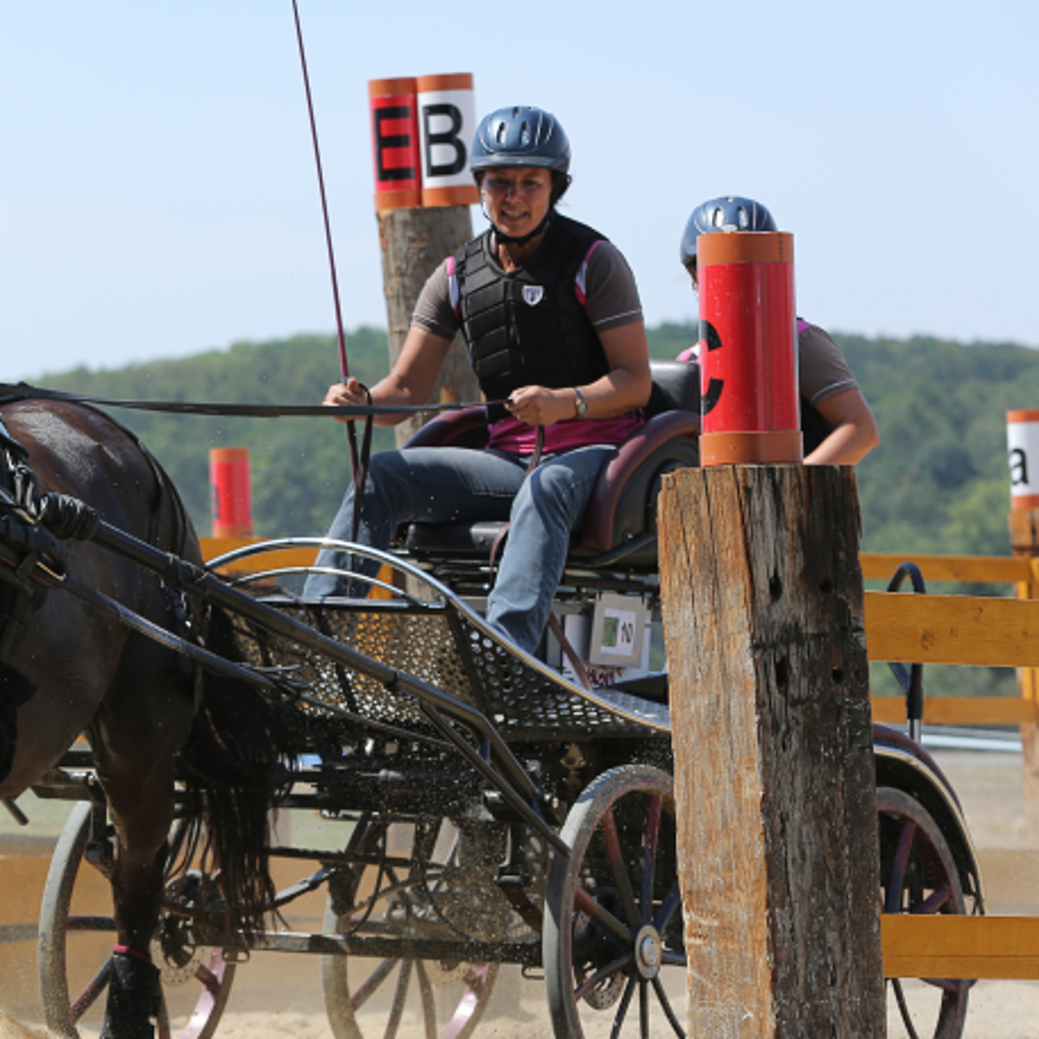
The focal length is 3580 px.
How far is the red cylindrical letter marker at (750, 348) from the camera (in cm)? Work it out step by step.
Opposite edges: (746, 232), (752, 463)
Real span across the line of sight: about 35.2 cm
Apparent span = sqrt((752 - 746)^2 + (463 - 232)^2) = 231 px
Distance = focal length * real span / apparent span = 3580 * 35.2 / 231 = 545.5 cm
